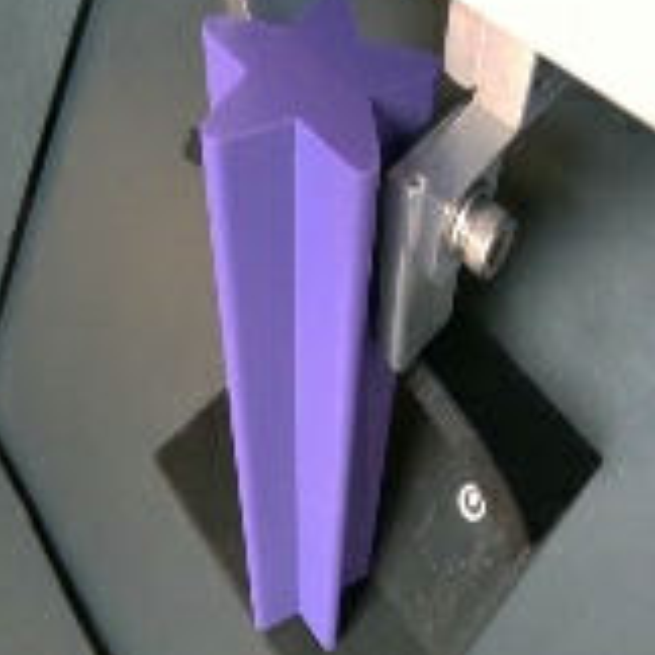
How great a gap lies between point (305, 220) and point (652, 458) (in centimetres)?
12.4

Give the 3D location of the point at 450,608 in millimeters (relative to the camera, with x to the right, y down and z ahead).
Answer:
(42, 72, 209)

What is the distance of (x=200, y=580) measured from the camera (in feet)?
0.933

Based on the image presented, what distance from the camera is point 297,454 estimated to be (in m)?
0.160

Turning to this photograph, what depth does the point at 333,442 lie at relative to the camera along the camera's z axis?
14.4cm

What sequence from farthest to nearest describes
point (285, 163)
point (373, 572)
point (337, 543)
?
point (373, 572) > point (337, 543) > point (285, 163)

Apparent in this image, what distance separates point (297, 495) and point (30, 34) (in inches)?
9.36

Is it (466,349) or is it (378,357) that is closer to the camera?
(378,357)

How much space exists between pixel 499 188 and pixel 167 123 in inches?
6.02

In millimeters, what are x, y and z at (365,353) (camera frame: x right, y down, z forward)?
(8, 5, 139)

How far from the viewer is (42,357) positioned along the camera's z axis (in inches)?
13.56

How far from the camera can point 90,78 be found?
0.312 meters

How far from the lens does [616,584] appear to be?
187 mm

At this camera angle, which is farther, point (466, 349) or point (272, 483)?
point (466, 349)

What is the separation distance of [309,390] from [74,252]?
225 mm

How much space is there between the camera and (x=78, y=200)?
321 mm

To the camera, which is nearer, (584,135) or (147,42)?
(584,135)

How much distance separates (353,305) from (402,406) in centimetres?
10.2

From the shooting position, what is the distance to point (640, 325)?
0.599ft

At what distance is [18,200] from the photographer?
0.336m

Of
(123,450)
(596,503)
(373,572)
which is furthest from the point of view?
(123,450)

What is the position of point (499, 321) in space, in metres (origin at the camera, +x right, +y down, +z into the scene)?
(0.056, -0.001, 0.205)

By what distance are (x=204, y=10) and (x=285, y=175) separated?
180mm
